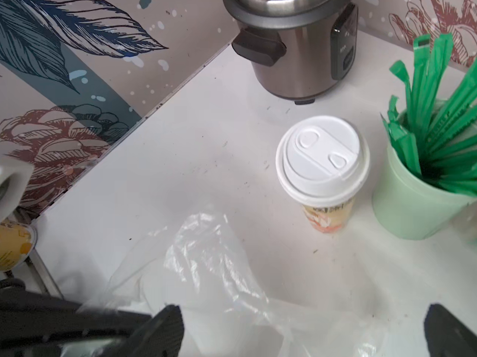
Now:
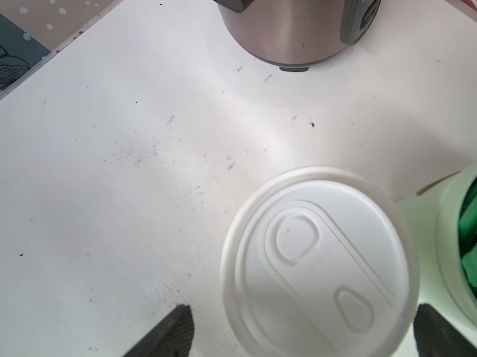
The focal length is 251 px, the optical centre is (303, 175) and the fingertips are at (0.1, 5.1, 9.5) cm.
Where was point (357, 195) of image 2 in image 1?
[335, 119]
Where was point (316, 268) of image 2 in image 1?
[319, 148]
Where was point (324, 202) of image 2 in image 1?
[320, 124]
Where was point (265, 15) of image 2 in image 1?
[284, 69]
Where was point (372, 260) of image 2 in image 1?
[343, 142]
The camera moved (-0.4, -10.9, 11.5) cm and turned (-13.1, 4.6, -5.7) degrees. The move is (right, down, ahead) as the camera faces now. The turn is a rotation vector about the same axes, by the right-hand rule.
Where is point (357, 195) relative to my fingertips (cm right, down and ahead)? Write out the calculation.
Match in image 1: (335, 119)
Lens distortion: small
With the camera's turn undone = (335, 119) rotated by (13.1, -4.6, 5.7) degrees = (325, 58)
Shift in y = 58 - 195 = -137 px
Pixels from centre = 58 - 175 = -117 px
Depth = (focal length · move down - pixels from centre · move ahead) / shift = (251 · (-10.9) - (-117) · 11.5) / (-137) = (-2735.9 - (-1345.5)) / (-137) = -1390.4 / (-137) = 10.1 cm
Right of the camera = (x - centre x) · depth / focal length = (357 - 303) · 10.1 / 251 = 2.2 cm
Down from the camera = (y - centre y) · depth / focal length = (195 - 175) · 10.1 / 251 = 0.8 cm
From the fingertips = (right, down, depth) - fingertips = (2.2, 0.8, 10.1) - (0.1, 5.1, 9.5) = (2.1, -4.3, 0.6) cm
Would closing now pinch that exact spot? no
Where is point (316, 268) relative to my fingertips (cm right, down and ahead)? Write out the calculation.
Match in image 1: (319, 148)
Lens distortion: small
With the camera's turn undone = (319, 148) rotated by (13.1, -4.6, 5.7) degrees = (305, 88)
Shift in y = 88 - 268 = -180 px
Pixels from centre = 88 - 175 = -87 px
Depth = (focal length · move down - pixels from centre · move ahead) / shift = (251 · (-10.9) - (-87) · 11.5) / (-180) = (-2735.9 - (-1000.5)) / (-180) = -1735.4 / (-180) = 9.6 cm
Right of the camera ≈ 0.5 cm
Down from the camera ≈ 3.4 cm
From the fingertips = (right, down, depth) - fingertips = (0.5, 3.4, 9.6) - (0.1, 5.1, 9.5) = (0.4, -1.7, 0.1) cm
Would closing now pinch that exact spot? maybe
